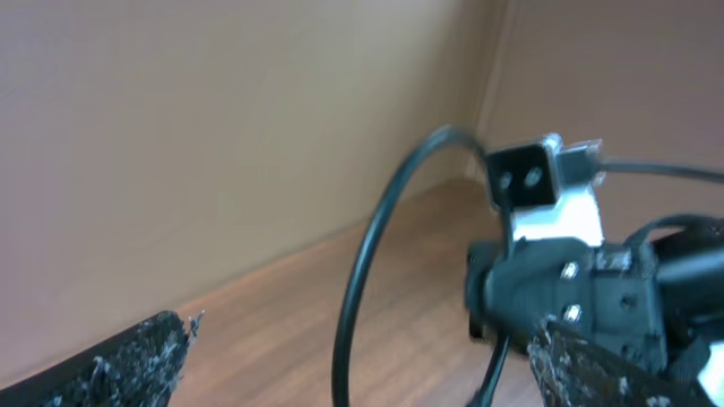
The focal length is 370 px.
What is the distance between the camera and the point at (301, 136)? (in centimeters) Digits only. -> 66.3
How far does the point at (561, 320) lie from the point of view of this shot? (in centimeters) Digits only. -> 17.8
Is it the point at (39, 248) or the point at (243, 280) that's farther from the camera? -> point at (243, 280)
How far into the scene is the point at (445, 261), counting from the camera? (in centimeters) Digits only. -> 78.8
What's the spatial distance between the point at (39, 248) and the point at (223, 35)? (in centimeters) Digits only. -> 36.4
